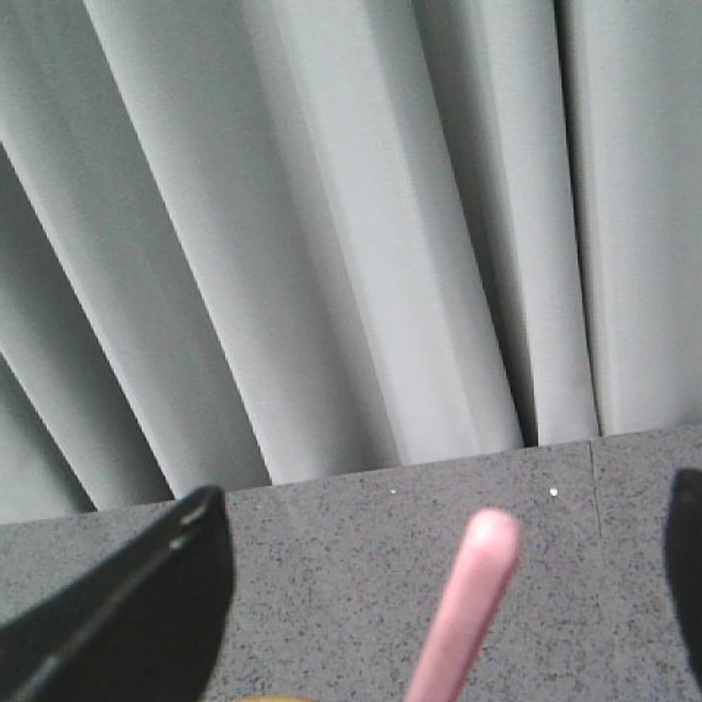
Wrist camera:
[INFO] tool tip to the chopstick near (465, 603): 0.012 m
